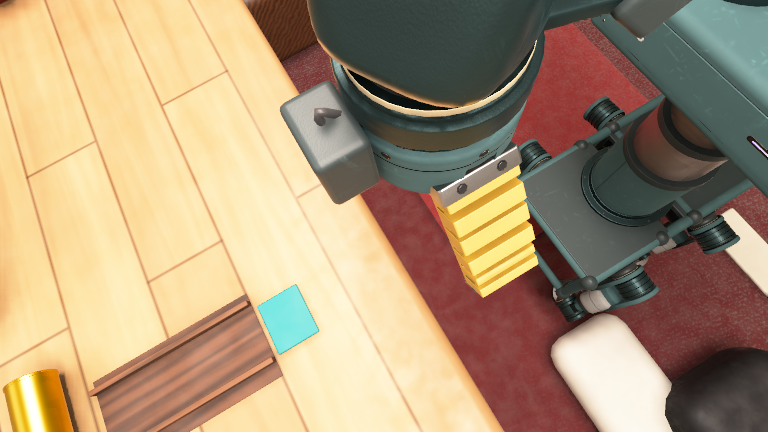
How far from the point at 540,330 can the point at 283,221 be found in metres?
1.075

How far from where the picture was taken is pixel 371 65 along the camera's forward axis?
0.357ft

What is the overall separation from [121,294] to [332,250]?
25.4 cm

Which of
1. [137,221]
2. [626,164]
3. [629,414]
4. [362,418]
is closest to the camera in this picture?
[362,418]

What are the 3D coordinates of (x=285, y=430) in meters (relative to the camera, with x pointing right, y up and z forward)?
(-0.100, -0.218, 0.411)

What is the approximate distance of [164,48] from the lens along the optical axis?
1.914 feet

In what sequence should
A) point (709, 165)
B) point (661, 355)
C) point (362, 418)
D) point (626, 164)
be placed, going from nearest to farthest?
point (362, 418)
point (709, 165)
point (626, 164)
point (661, 355)

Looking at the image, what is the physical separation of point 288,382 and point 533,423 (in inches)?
41.50

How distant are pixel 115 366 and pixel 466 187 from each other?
1.554ft

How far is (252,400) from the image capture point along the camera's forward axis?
0.423 meters

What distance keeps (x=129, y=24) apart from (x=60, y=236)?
1.078 ft

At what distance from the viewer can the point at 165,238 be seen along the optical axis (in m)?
0.490

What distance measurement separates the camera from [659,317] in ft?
4.145

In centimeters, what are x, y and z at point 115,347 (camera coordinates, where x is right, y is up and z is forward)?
(-30.2, -14.8, 45.5)

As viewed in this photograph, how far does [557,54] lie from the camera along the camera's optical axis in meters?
1.574

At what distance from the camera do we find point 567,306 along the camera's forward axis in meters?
1.064

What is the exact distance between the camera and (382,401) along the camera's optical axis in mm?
410

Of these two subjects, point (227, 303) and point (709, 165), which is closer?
point (227, 303)

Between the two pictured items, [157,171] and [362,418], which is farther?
[157,171]

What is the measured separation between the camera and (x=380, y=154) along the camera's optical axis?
0.149 m

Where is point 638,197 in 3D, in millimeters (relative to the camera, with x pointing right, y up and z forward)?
(499, 36, 792)

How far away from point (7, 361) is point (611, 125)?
115.5cm

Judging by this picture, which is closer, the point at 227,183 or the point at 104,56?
the point at 227,183
